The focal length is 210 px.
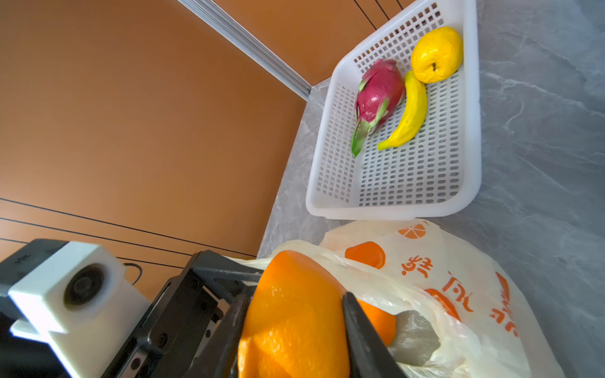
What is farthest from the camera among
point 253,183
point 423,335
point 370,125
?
point 253,183

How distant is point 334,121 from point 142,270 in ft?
2.001

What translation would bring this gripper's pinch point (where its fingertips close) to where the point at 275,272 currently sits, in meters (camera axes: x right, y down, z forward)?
(-0.008, -0.012, 0.002)

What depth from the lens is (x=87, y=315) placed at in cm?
11.6

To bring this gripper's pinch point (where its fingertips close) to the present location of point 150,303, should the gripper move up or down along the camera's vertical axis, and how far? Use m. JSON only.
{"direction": "down", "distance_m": 0.039}

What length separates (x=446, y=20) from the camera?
349 millimetres

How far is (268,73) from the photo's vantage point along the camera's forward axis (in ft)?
2.498

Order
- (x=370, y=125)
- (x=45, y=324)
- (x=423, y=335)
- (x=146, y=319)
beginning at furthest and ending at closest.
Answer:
(x=370, y=125) > (x=423, y=335) > (x=146, y=319) > (x=45, y=324)

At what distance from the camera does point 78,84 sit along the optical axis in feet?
1.633

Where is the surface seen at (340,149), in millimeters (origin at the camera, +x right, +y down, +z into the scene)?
(93, -66, 442)

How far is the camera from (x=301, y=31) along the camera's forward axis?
623 mm

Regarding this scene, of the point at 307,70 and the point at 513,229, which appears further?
the point at 307,70

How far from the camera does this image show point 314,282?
93 mm

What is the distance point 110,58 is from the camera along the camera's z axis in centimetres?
52.7

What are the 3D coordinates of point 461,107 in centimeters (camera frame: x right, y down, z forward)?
(26.4, -11.2, 33.6)

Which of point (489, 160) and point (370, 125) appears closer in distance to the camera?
point (489, 160)

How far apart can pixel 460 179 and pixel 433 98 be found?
15.6 cm

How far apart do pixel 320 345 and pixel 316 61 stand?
775mm

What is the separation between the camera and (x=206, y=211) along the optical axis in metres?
0.651

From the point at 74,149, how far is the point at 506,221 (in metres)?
0.816

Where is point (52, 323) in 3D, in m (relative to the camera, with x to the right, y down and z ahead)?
(-0.119, 0.065, 0.104)

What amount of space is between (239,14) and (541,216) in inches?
30.84

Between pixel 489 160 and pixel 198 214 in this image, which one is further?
pixel 198 214

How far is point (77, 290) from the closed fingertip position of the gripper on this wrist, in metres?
0.115

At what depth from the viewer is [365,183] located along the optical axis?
1.425 feet

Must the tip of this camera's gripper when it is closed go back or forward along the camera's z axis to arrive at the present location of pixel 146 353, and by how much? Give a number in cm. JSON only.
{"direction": "forward", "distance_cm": 5.2}

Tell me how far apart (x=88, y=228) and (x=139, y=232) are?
103mm
